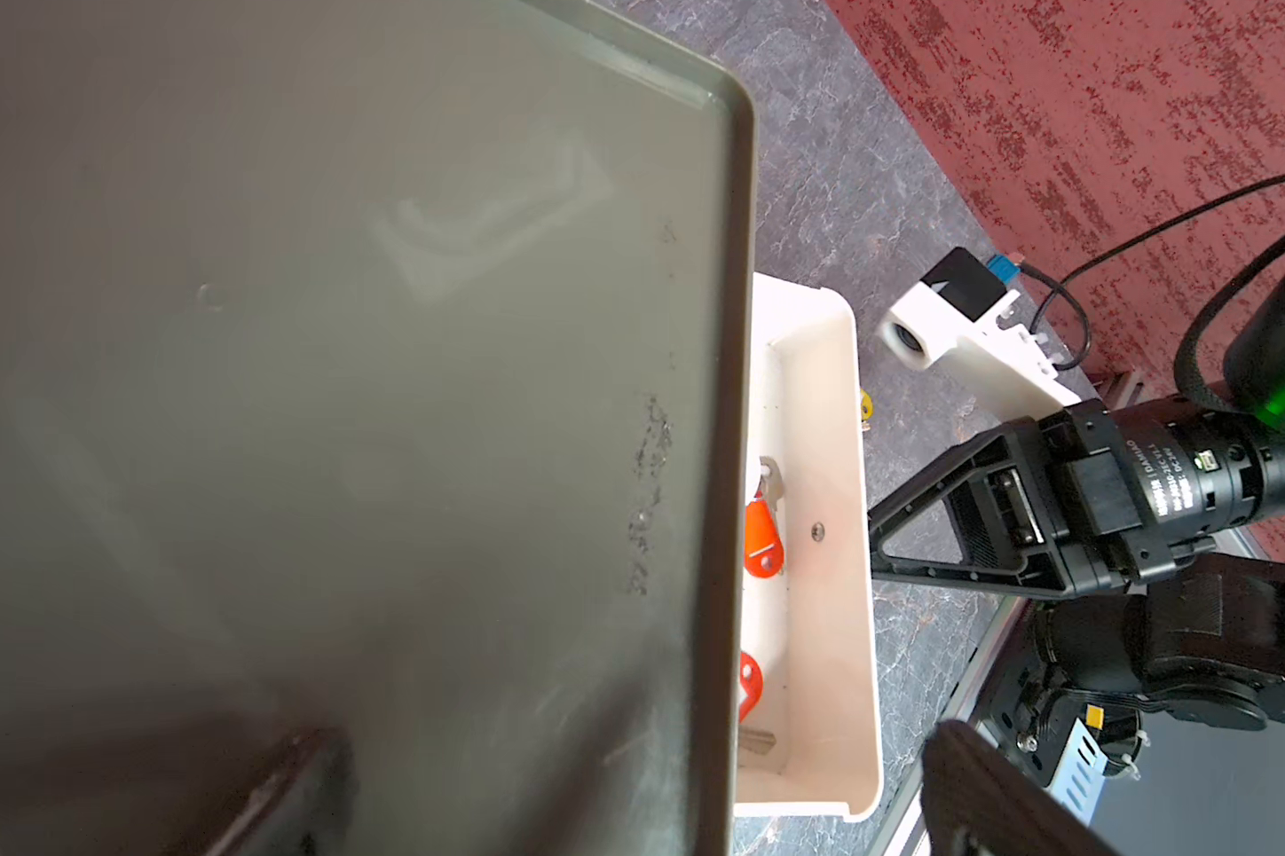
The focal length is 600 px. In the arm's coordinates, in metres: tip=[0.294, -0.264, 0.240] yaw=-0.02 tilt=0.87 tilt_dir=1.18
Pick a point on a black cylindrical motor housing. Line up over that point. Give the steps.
Black cylindrical motor housing: pixel (1170, 488)
Spot straight below the gripper: (590, 733)
Error right in the picture ≈ 0.242 m
Error up in the picture ≈ 0.066 m
Picture right, in the arm's axes = (cos(yaw), sin(yaw)) = (cos(-0.02), sin(-0.02)) = (1.000, -0.020)
Picture up, in the arm's axes = (-sin(yaw), cos(yaw)) = (0.020, 1.000)
Move = error right × picture right + error up × picture up = 0.242 × (1.000, -0.020) + 0.066 × (0.020, 1.000) = (0.243, 0.061) m
Goal = tip + move = (0.294, -0.264) + (0.243, 0.061) = (0.537, -0.203) m
Distance to move = √(0.243² + 0.061²) = 0.251 m
Lined up already (within 0.02 m)? 0.251 ≥ 0.02, so no
